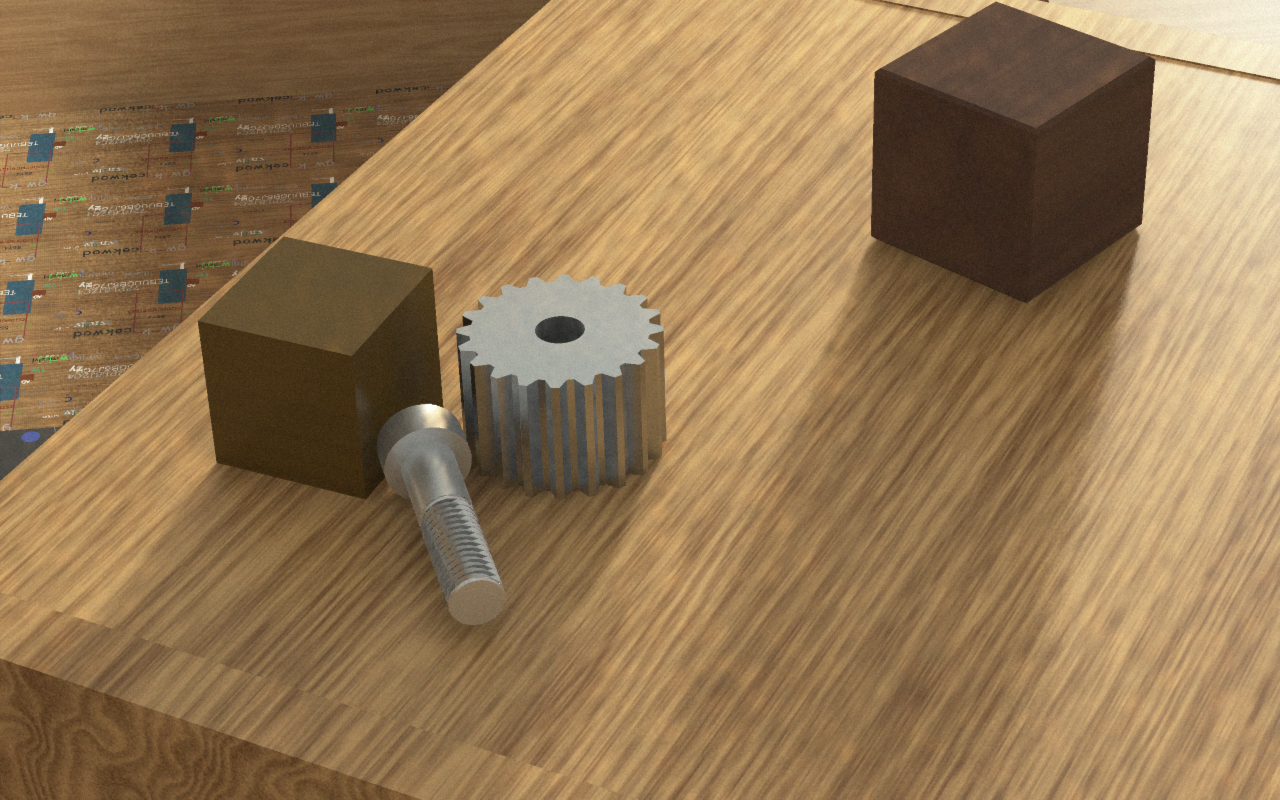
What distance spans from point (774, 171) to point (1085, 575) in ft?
0.476

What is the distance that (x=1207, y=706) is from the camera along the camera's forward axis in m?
0.459

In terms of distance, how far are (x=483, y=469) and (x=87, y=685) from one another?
0.083 meters

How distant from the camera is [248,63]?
330.5cm

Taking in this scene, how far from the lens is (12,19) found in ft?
10.649

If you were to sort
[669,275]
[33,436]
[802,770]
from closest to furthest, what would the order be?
[802,770] < [669,275] < [33,436]

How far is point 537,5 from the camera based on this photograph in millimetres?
3301

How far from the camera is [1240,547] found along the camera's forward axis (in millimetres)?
492

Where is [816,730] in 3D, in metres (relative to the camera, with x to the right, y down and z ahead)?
(0.028, 0.052, 0.456)

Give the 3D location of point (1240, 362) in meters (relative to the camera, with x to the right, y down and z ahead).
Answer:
(0.111, -0.007, 0.538)

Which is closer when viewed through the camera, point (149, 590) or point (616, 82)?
point (149, 590)

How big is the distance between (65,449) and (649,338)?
109mm

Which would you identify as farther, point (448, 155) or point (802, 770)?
point (448, 155)

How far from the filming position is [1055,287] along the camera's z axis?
56.1cm

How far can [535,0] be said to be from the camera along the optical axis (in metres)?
3.297

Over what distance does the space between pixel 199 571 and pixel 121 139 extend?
282.9 centimetres

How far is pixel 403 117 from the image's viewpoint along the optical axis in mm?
3284
